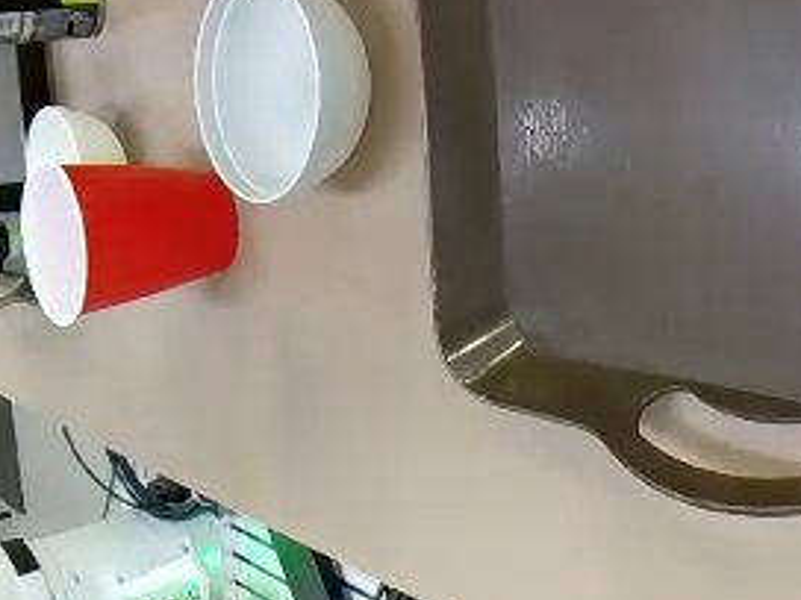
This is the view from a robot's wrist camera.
Prompt: Would a small pan to the right move the red cup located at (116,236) closer to the edge of the picture?
Response: Yes

Prompt: Nudging the red cup so it sits further from the image's vertical centre line means moving it which way, left or right?
Response: Left

